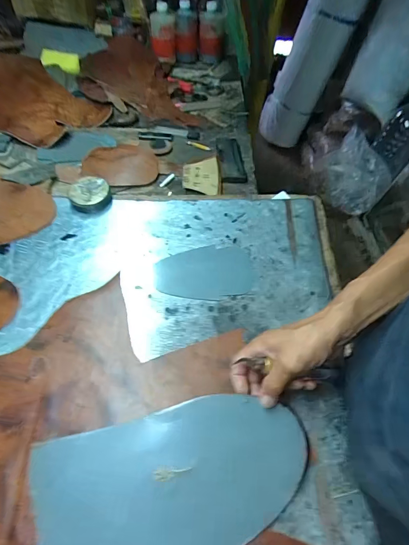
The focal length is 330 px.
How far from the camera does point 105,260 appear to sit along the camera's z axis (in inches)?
21.93

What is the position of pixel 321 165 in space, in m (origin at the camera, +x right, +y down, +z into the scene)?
(0.628, -0.571, 1.760)

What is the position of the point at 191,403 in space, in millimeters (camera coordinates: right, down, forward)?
(-16, 157, 392)

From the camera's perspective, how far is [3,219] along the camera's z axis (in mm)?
596

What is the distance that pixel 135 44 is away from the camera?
0.96 m

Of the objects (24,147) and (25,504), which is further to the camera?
(24,147)

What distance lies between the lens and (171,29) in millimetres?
933

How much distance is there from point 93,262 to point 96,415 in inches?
9.76

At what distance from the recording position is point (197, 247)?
1.881 feet

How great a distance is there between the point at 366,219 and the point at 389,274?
153.3cm

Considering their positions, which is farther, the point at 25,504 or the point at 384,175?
the point at 384,175

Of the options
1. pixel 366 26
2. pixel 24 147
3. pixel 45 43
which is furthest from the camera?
pixel 366 26

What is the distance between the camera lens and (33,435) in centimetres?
39.6

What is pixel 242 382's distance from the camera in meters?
0.40

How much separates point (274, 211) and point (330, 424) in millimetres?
362

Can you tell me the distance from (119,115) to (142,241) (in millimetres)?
451

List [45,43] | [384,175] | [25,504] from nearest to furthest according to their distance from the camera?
[25,504]
[45,43]
[384,175]

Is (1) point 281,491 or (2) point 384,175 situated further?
(2) point 384,175

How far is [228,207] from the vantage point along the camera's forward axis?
24.30 inches

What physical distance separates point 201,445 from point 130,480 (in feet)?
0.28

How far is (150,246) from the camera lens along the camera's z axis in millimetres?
570

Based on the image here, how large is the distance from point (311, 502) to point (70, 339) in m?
0.37

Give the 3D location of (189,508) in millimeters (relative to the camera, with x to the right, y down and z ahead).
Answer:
(-17, 258, 359)
